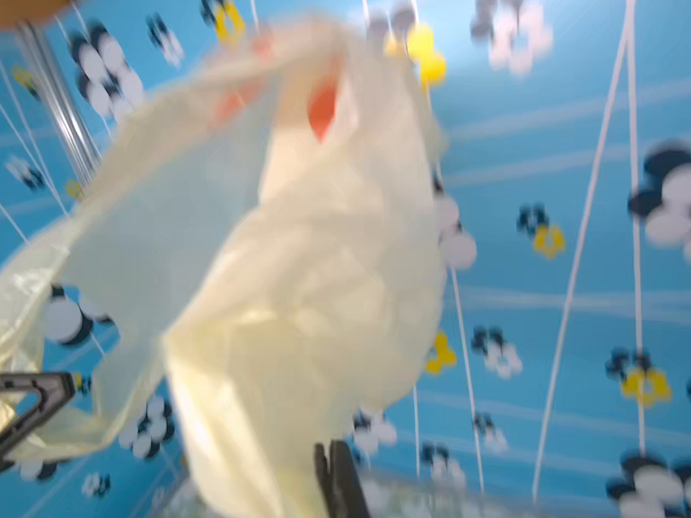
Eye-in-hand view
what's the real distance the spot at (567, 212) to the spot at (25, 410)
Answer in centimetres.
56 centimetres.

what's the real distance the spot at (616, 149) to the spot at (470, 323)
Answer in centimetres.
28 centimetres.

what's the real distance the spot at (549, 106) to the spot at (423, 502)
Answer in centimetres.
63 centimetres.

